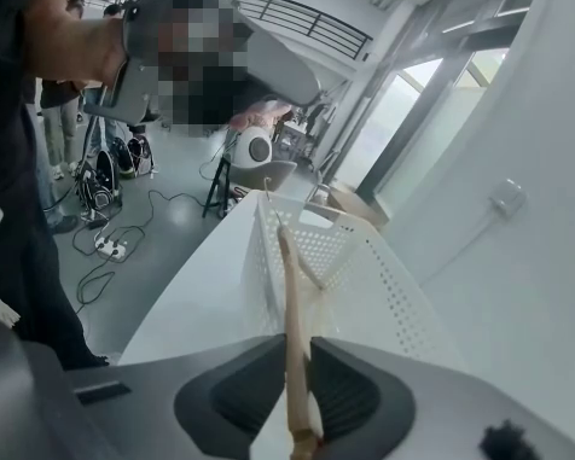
Between the surface at (292, 77) and the surface at (367, 82), how far is it (m)? No need to be exact. Reply in plain English. -> roughly 4.7 meters
Can you tell me which is farther away, the surface at (414, 199) or the surface at (341, 215)? Reply in plain English. -> Looks like the surface at (414, 199).
In terms of distance to the camera, which is greater: the surface at (292, 77) or the surface at (367, 82)? Reply in plain English. -> The surface at (367, 82) lies farther out.
Next, the distance between the surface at (341, 215) and the surface at (350, 77). I need it in m. No need to be exact. Reply in plain English. -> It's about 5.2 meters.
Farther one, the surface at (350, 77) or the surface at (183, 168)? Reply in plain English. -> The surface at (350, 77) sits farther back.
How far is the surface at (389, 123) from me, looking through this camera (m)? No need to be exact. Reply in plain English. -> Around 2.7 meters.
how far is the surface at (183, 168) from the surface at (389, 123) in real life
I need it in m. No need to be exact. Reply in plain English. -> I'd say 3.4 meters.
